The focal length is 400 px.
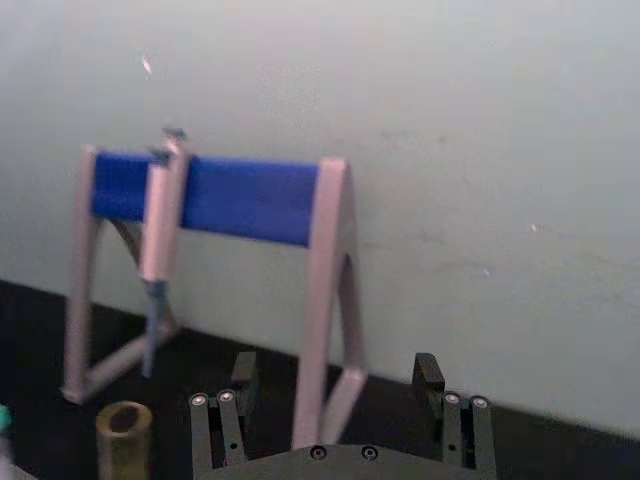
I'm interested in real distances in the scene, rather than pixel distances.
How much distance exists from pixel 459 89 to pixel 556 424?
1.162 ft

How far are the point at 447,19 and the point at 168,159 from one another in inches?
10.84

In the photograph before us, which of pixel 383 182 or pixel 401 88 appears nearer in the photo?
pixel 401 88

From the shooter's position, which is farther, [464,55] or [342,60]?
[342,60]

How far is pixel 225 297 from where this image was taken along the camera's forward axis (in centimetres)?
54.4

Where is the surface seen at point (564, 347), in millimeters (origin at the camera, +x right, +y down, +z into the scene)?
(250, 109, 395)

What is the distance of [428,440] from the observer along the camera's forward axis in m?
0.387

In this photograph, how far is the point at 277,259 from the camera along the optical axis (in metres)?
0.494

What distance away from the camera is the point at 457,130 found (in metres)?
0.372

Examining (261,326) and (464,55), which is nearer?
(464,55)

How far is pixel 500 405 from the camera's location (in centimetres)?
43.3

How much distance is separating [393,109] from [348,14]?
0.328ft

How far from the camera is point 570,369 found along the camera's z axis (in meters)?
0.399

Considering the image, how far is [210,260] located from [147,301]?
0.502ft

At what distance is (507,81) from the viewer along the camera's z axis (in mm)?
345

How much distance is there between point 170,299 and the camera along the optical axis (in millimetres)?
580

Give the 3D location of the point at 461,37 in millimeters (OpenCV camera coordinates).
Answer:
(129, -181, 348)

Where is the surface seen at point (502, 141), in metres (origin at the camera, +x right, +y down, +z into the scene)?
(0.171, -0.091, 0.361)

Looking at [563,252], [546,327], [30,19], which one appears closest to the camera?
[563,252]

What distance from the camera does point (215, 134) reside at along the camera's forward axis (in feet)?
1.544

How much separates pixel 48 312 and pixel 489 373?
2.126 feet

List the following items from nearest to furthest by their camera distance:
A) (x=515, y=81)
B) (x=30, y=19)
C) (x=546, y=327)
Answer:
(x=515, y=81) < (x=546, y=327) < (x=30, y=19)

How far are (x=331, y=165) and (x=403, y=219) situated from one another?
14.0cm
